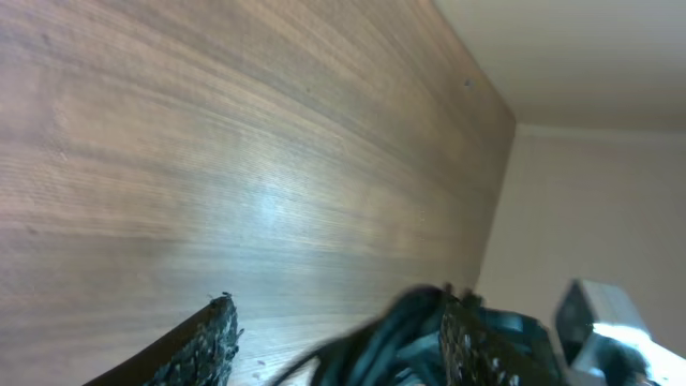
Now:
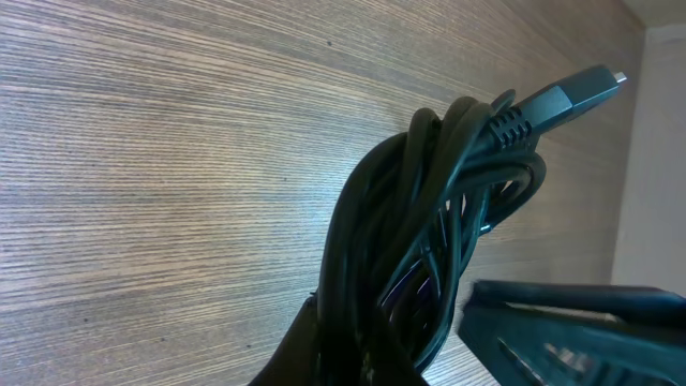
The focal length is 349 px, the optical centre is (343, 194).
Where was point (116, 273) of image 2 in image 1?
[134, 221]
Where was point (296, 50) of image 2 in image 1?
[285, 91]
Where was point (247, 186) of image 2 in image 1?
[234, 177]
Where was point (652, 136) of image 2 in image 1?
[512, 201]
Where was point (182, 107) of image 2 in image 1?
[205, 114]
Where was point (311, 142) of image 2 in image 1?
[282, 155]
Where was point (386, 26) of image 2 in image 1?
[346, 86]
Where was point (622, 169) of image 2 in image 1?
[490, 222]
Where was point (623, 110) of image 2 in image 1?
[496, 178]
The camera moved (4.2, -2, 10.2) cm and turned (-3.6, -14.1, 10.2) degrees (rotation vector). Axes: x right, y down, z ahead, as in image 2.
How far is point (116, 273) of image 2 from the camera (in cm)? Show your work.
Match in image 1: (134, 221)
Lens distortion: small
Corrected for the turn = (134, 221) rotated by (3.6, 14.1, -10.2) degrees = (243, 223)
Shift in x = 243 - 116 = 127 px
Pixels from centre = 243 - 343 = -100 px
Depth = (focal length · move right - pixels from centre · move ahead) / shift = (349 · 4.2 - (-100) · 10.2) / 127 = (1465.8 - (-1020)) / 127 = 2485.8 / 127 = 19.6 cm
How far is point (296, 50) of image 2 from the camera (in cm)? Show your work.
Match in image 1: (285, 91)
Lens distortion: small
Corrected for the turn = (285, 91) rotated by (3.6, 14.1, -10.2) degrees = (351, 73)
Shift in x = 351 - 296 = 55 px
Pixels from centre = 351 - 343 = 8 px
Depth = (focal length · move right - pixels from centre · move ahead) / shift = (349 · 4.2 - 8 · 10.2) / 55 = (1465.8 - 81.6) / 55 = 1384.2 / 55 = 25.2 cm
